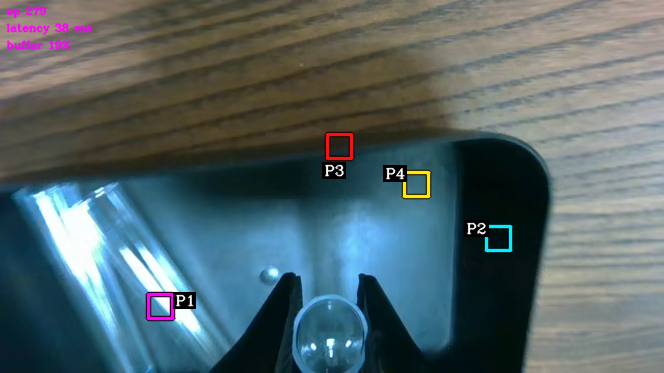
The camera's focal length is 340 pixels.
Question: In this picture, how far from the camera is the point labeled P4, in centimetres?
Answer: 13.3

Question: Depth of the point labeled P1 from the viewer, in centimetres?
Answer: 14.9

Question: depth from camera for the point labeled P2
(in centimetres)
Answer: 12.4

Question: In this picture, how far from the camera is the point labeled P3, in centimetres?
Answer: 12.7

